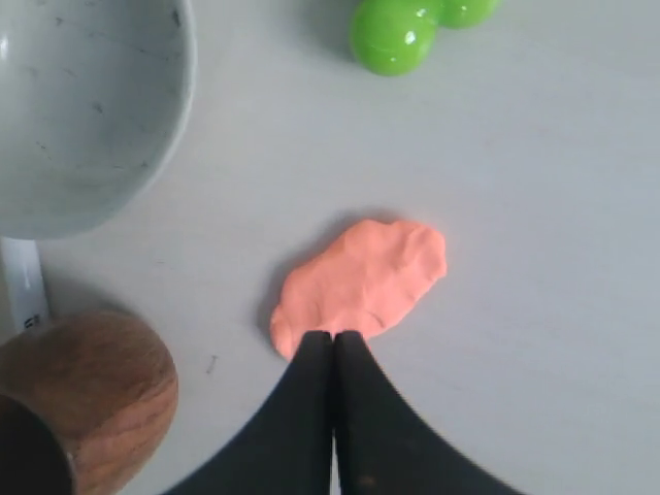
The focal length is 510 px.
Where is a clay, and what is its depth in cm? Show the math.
Pixel: (361, 286)
Edge pixels: (275, 347), (435, 229)
Size in the image = sqrt((435 - 275)^2 + (347 - 229)^2) = 199 px
Actual size: about 8.6 cm
Depth = focal length * actual size / size in the image = 510 * 8.6 / 199 = 22.0 cm
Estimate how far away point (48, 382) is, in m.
0.17
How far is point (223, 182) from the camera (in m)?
0.23
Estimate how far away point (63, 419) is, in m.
0.17
